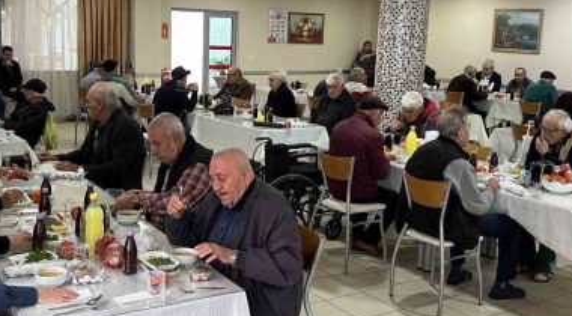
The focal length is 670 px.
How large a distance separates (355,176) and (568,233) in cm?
149

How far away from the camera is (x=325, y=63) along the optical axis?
1499 centimetres

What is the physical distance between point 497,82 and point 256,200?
9.95 meters

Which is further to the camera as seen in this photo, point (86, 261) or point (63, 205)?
point (63, 205)

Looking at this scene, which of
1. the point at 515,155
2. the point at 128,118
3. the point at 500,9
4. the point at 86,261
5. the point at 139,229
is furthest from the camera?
the point at 500,9

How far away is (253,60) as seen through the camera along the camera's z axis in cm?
1380

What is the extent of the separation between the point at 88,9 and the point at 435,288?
28.5ft

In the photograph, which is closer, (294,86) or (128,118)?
(128,118)

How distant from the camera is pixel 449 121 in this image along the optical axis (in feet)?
14.1

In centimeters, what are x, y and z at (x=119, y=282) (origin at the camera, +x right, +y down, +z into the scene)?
(-62, 46, 249)

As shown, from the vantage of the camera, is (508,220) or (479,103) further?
(479,103)

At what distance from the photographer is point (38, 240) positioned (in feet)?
9.13

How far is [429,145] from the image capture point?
4343 millimetres

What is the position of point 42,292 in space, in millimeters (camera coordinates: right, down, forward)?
(-840, 466, 2297)

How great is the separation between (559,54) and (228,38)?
20.4ft

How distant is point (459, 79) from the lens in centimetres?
1001

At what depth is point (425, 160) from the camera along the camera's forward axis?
432 centimetres

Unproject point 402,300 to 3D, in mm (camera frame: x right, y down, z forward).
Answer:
(760, 930, 4529)

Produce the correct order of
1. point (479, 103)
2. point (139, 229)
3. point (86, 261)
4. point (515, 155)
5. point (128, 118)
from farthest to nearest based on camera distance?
point (479, 103) > point (515, 155) > point (128, 118) > point (139, 229) > point (86, 261)

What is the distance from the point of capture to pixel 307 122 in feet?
23.4

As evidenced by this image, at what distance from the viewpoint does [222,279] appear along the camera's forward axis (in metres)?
2.60

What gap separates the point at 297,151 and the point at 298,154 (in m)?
0.20

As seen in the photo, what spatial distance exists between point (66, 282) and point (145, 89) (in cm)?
772
